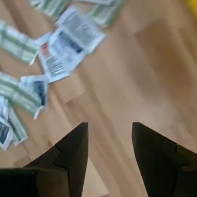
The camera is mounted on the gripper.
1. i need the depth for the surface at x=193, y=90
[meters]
0.207 m
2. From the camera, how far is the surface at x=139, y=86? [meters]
0.221 m
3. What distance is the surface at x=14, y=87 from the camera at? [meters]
0.264 m
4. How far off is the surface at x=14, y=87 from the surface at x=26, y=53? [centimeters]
5.6 cm
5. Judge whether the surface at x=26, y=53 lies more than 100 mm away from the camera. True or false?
true
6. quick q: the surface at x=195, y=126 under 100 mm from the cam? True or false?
false
